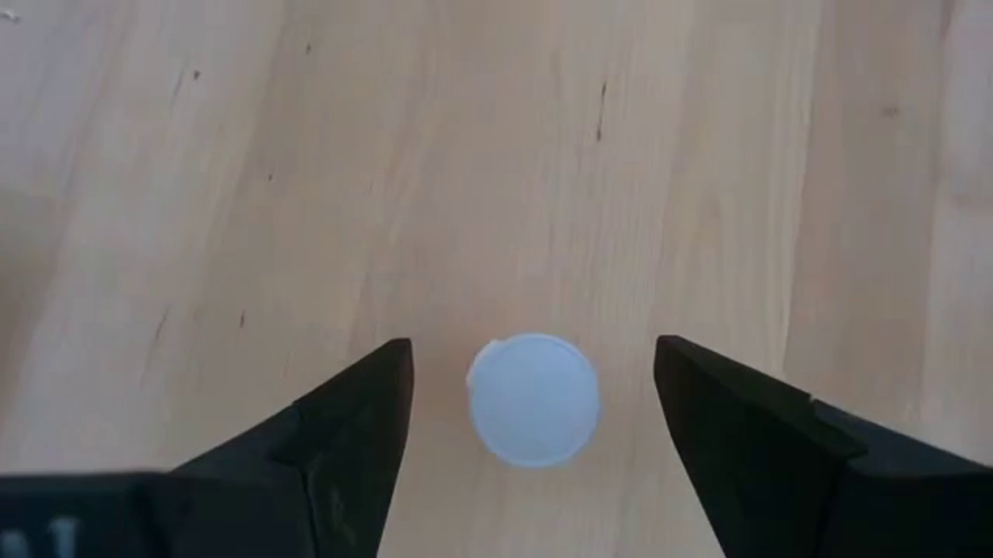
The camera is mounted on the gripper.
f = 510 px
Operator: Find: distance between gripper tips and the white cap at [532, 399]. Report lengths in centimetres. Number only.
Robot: 1.0
